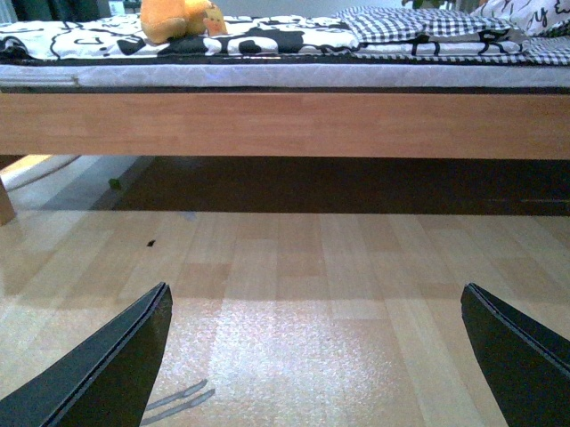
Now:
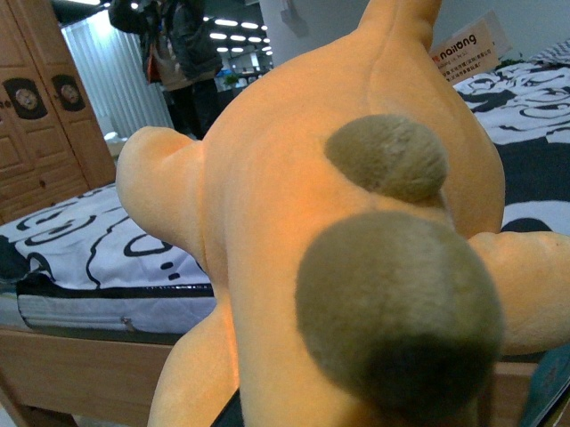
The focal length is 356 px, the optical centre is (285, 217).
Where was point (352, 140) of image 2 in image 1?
out of view
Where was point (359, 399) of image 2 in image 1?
on the gripper
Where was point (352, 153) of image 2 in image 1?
out of view
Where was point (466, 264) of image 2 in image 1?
moved
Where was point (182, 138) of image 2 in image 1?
out of view
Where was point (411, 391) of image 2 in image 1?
on the gripper
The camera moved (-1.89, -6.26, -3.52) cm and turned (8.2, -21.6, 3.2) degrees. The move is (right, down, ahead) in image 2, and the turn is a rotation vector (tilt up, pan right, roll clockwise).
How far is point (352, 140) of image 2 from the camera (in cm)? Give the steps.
Same point in image 1: out of view, so can't triangulate
Estimated depth ~ 6.5 cm
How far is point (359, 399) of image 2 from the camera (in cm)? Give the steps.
Same point in image 1: it moves with the camera, so can't triangulate
Estimated depth ~ 5.2 cm
